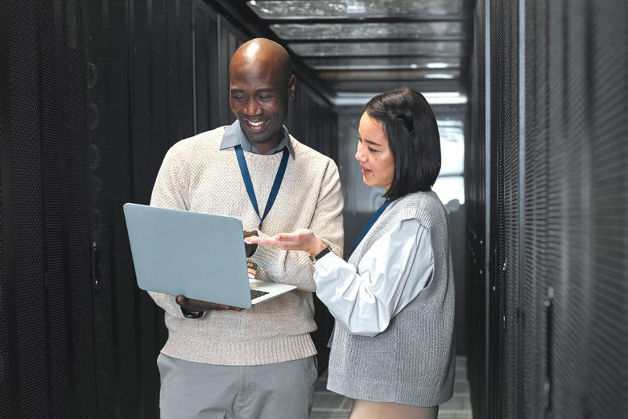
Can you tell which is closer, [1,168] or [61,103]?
[1,168]

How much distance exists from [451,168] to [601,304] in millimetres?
7039

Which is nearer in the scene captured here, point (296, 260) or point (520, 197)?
point (520, 197)

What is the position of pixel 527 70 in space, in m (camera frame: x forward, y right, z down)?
(1.53, 0.45, -0.29)

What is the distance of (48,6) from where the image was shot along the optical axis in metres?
2.40

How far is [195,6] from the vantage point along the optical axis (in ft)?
13.2

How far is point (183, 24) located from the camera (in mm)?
3842

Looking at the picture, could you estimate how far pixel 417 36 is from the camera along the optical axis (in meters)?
5.74

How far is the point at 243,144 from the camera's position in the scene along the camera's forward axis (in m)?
2.22

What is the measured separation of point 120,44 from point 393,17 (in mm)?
2499

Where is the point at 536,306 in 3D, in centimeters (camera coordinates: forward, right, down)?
(142, 44, 19)

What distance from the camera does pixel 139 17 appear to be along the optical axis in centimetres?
325

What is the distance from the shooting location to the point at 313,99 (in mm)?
7312

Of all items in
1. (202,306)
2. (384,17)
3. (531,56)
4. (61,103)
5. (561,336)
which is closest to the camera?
(561,336)

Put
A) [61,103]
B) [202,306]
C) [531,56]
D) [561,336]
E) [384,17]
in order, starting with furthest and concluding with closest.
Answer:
[384,17] > [61,103] > [202,306] > [531,56] > [561,336]

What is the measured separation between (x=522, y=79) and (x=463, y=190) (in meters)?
6.26

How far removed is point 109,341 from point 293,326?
1059 millimetres

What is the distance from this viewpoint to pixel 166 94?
3.60 meters

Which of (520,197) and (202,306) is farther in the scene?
(202,306)

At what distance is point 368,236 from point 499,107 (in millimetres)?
661

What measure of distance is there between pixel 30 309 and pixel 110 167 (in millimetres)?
847

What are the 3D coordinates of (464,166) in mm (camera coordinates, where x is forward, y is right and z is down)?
(7734, 1612, -460)

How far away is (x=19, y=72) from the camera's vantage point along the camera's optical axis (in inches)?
85.6
